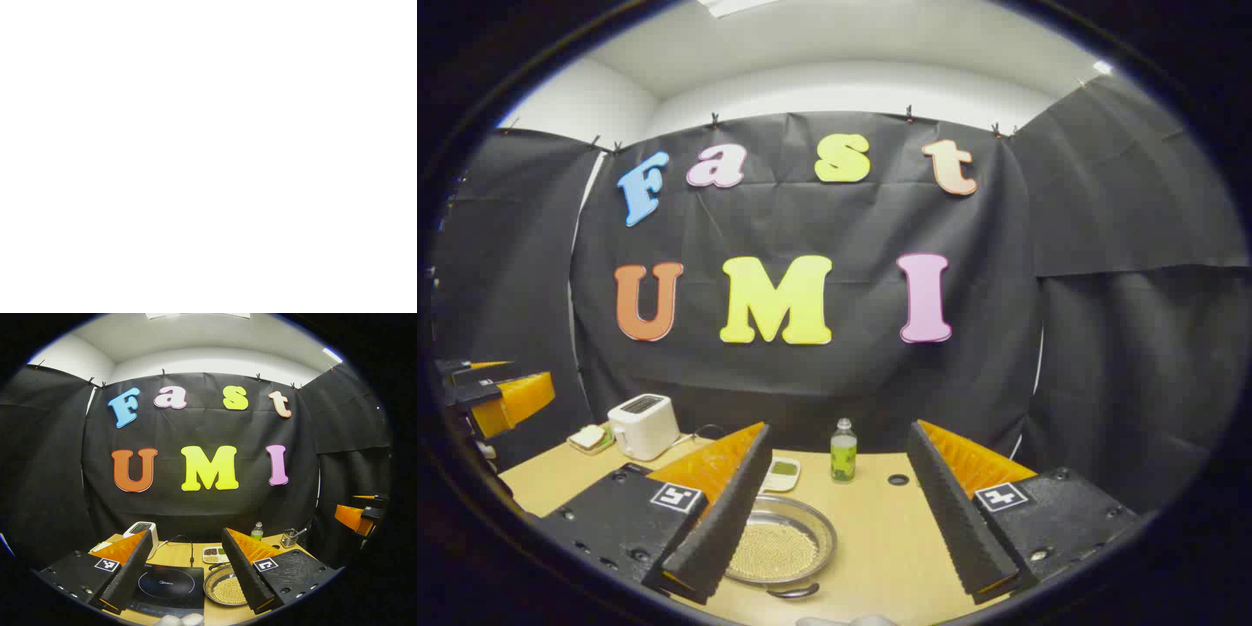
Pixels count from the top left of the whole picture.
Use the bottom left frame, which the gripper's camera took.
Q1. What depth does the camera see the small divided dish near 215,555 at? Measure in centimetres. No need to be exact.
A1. 58 cm.

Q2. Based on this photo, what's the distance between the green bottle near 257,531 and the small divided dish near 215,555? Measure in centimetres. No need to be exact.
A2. About 25 cm.

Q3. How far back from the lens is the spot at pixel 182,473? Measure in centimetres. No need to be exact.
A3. About 80 cm.

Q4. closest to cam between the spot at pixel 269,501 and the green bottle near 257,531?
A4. Closer: the green bottle near 257,531

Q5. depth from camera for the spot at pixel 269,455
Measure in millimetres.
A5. It's roughly 886 mm from the lens.

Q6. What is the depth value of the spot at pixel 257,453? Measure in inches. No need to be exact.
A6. Estimated at 35 in.

